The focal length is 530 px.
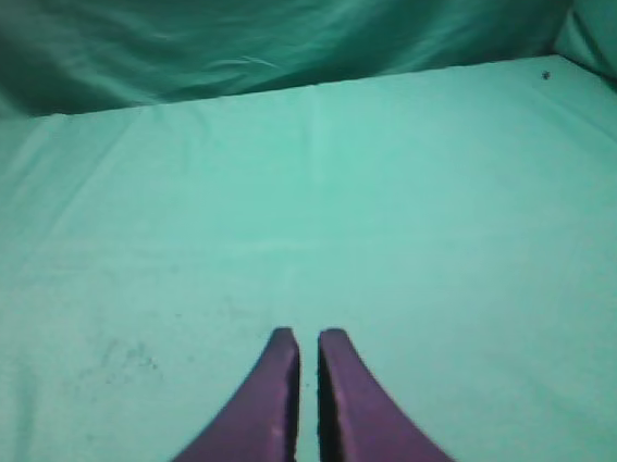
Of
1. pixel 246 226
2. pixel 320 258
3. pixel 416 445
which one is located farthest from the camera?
pixel 246 226

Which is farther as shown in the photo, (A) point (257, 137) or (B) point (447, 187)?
(A) point (257, 137)

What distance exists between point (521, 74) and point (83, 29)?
0.555 metres

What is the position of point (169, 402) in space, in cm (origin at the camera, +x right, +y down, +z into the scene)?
(-8.0, 9.9, 31.4)

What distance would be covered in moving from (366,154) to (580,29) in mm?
307

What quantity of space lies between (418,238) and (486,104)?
9.40 inches

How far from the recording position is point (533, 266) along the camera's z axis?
36.4cm

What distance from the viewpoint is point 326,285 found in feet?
1.233

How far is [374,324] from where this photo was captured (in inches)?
13.40

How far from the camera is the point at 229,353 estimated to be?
13.30 inches

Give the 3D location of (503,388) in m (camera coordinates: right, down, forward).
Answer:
(0.104, 0.084, 0.292)

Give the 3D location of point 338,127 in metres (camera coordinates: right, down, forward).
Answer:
(0.033, -0.112, 0.574)

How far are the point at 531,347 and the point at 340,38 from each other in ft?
1.597

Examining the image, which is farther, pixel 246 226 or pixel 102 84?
pixel 102 84

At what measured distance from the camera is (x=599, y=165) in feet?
1.467

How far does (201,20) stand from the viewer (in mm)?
683

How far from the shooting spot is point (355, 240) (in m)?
0.412

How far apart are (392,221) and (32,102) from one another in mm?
599

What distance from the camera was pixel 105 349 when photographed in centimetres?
35.5

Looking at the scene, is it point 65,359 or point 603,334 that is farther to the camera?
point 65,359

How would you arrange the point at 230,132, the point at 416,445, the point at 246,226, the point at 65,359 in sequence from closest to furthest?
the point at 416,445
the point at 65,359
the point at 246,226
the point at 230,132

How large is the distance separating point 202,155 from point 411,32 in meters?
0.319

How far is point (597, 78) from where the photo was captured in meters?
0.572
